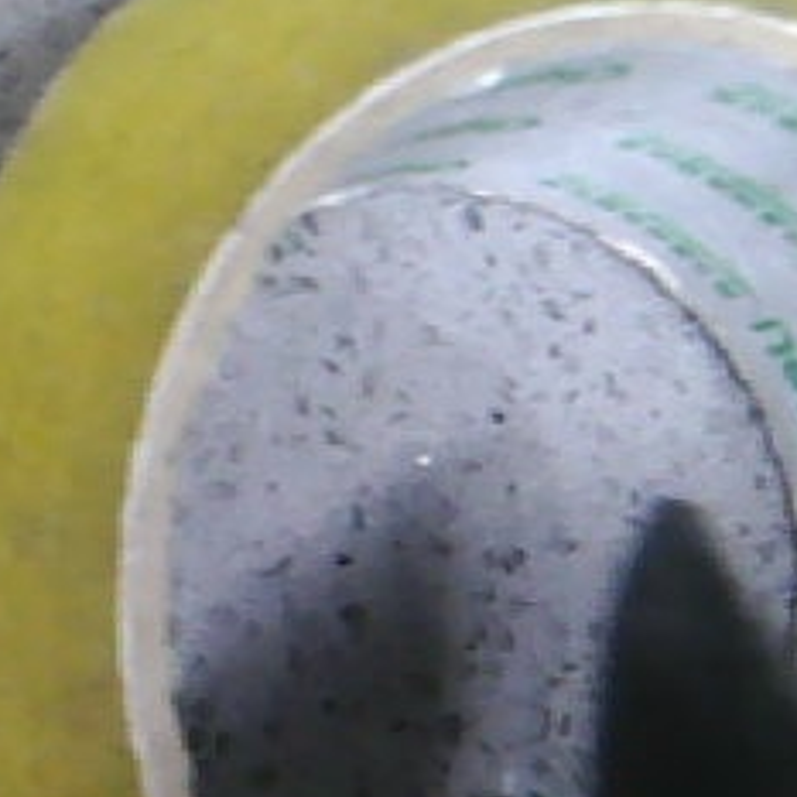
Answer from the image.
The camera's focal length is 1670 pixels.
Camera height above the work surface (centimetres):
14.8
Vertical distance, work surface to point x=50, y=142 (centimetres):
4.5
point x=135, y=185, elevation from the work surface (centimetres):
4.7
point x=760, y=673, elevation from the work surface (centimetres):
5.9
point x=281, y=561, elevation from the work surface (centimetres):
0.0
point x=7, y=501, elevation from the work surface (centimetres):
4.7
